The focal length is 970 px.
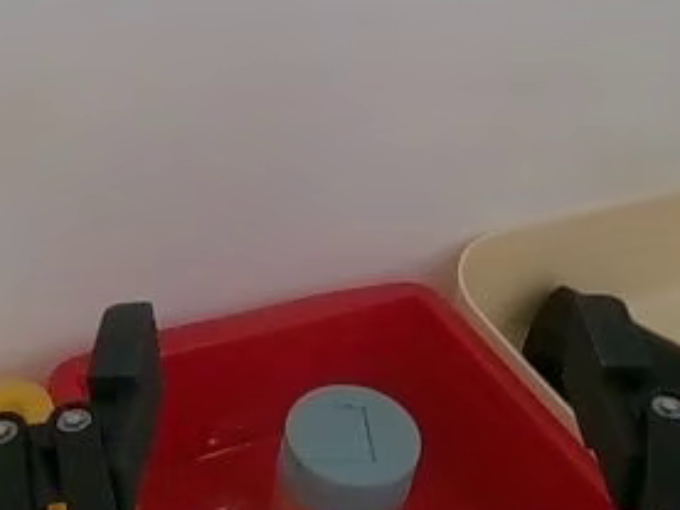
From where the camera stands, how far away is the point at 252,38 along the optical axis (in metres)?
0.348

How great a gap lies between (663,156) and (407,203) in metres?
0.165

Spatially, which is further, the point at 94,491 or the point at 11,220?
the point at 11,220

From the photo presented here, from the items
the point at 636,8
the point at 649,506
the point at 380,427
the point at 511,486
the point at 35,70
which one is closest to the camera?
the point at 649,506

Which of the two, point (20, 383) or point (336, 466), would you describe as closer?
point (336, 466)

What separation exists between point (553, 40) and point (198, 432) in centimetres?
23.0

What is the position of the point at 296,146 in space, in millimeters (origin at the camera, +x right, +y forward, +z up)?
(-17, 387, 44)

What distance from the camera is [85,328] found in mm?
388

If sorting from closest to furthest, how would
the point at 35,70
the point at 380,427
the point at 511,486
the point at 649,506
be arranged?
the point at 649,506, the point at 35,70, the point at 380,427, the point at 511,486

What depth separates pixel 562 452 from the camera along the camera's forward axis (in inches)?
14.71

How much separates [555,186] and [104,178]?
234mm

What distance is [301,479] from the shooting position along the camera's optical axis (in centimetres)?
33.7

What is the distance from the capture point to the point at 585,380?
0.539 feet

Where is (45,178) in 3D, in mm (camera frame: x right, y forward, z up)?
(-103, 340, 27)

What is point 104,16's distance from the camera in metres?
0.315

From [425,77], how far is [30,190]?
0.535 ft

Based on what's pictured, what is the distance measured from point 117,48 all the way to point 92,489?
0.701ft

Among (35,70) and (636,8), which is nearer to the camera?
(35,70)

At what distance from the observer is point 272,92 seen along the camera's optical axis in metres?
0.366

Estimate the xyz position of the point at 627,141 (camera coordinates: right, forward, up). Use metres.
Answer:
(0.147, 0.491, 0.058)

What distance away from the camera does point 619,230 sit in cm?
51.7

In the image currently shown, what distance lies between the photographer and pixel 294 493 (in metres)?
0.343

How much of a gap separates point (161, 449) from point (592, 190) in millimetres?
251
